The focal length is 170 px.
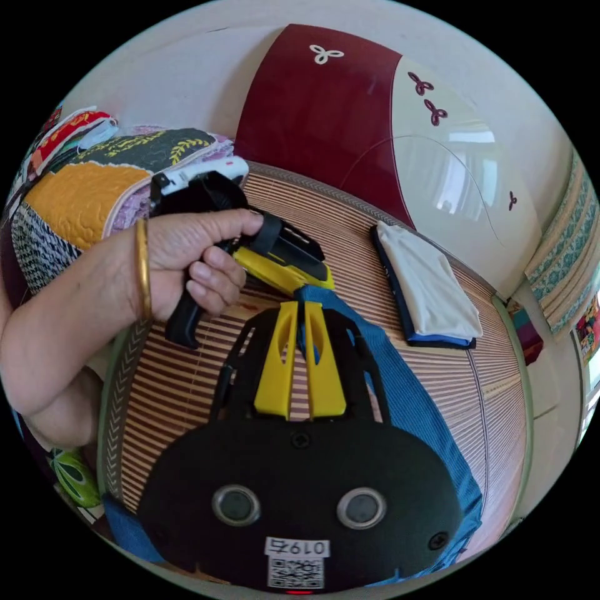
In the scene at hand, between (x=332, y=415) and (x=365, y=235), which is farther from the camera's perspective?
(x=365, y=235)

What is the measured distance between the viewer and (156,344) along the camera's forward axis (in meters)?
0.184

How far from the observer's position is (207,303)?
0.143m

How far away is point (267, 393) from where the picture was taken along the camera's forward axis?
0.213 ft

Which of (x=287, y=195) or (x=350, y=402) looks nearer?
(x=350, y=402)

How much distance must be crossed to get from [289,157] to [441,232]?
659mm

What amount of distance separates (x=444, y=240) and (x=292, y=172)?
67.9cm

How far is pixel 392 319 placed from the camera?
0.360 meters

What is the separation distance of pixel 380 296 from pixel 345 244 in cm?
17.4

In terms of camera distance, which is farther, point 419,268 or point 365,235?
point 365,235

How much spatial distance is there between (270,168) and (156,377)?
0.609 metres

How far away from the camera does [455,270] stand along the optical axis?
0.646 m

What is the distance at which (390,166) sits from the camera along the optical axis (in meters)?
0.423

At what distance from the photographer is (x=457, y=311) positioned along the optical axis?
1.249ft

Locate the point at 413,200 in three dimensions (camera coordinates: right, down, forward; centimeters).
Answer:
(40.2, -38.1, 49.8)

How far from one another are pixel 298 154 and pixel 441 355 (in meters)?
0.703

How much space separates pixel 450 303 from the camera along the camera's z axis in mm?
392

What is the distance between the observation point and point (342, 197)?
1.698 feet

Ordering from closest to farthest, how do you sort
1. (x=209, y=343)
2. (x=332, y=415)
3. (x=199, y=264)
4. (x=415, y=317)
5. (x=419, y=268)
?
(x=332, y=415) → (x=199, y=264) → (x=209, y=343) → (x=415, y=317) → (x=419, y=268)

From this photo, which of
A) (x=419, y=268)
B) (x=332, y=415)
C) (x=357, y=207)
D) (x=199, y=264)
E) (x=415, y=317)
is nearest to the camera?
(x=332, y=415)

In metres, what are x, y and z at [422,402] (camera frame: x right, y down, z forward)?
(0.218, 0.176, 0.246)

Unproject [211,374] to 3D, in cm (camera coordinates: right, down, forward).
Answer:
(-11.5, 8.5, 19.3)

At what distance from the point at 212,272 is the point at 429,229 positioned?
2.576 feet
